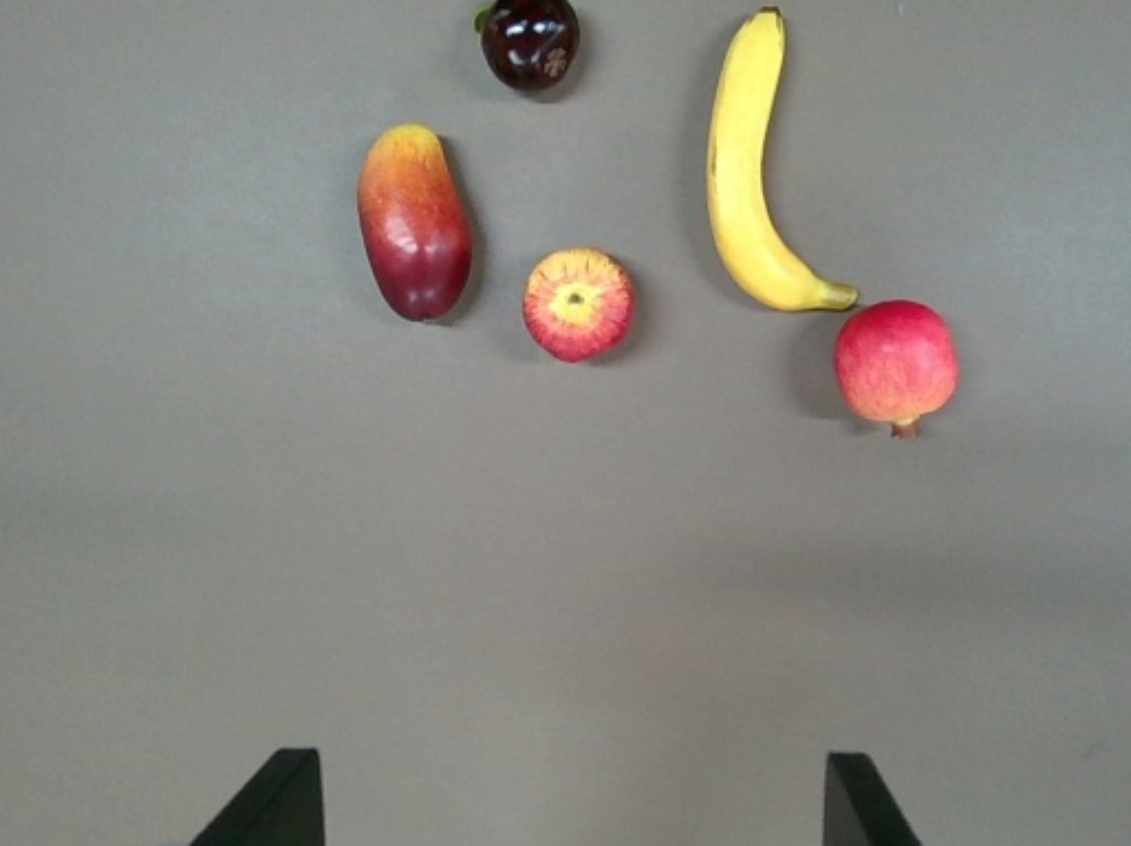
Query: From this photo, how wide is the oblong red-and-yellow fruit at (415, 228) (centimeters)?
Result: 6.5cm.
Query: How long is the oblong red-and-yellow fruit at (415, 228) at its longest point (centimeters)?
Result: 11.4cm.
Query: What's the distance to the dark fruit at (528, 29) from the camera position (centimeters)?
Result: 50.9cm.
